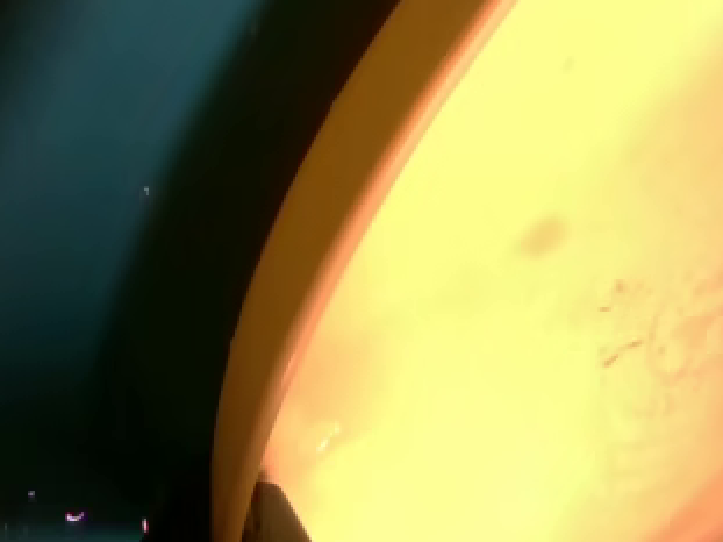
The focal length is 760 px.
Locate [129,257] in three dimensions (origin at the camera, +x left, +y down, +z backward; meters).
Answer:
(0.024, -0.001, -0.074)

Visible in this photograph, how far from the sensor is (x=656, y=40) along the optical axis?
100 millimetres

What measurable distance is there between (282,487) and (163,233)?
4.1cm

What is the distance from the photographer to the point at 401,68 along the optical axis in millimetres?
76

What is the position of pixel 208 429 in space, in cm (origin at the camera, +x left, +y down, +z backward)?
(1.9, 1.9, -8.9)

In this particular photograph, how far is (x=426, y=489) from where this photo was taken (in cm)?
11.9

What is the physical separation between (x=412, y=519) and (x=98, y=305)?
0.067 m

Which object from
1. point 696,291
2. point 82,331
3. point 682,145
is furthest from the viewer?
point 696,291

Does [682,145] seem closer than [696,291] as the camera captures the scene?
Yes

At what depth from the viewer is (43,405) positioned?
77 mm

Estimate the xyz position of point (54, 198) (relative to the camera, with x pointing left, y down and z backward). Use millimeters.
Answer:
(28, -7, -66)

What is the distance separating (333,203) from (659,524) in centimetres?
12.6

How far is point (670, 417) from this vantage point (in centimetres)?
15.0

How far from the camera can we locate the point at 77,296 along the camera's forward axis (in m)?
0.072

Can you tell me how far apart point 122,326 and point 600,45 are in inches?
2.54

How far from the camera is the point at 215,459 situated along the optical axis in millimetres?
88

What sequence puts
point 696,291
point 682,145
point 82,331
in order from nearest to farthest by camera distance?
1. point 82,331
2. point 682,145
3. point 696,291

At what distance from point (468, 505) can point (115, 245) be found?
0.080 meters

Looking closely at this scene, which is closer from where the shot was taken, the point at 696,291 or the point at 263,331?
the point at 263,331

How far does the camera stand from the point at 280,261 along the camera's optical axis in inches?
3.21

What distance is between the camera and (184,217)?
75mm

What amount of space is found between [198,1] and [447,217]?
0.139ft

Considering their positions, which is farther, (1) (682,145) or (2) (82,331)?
(1) (682,145)
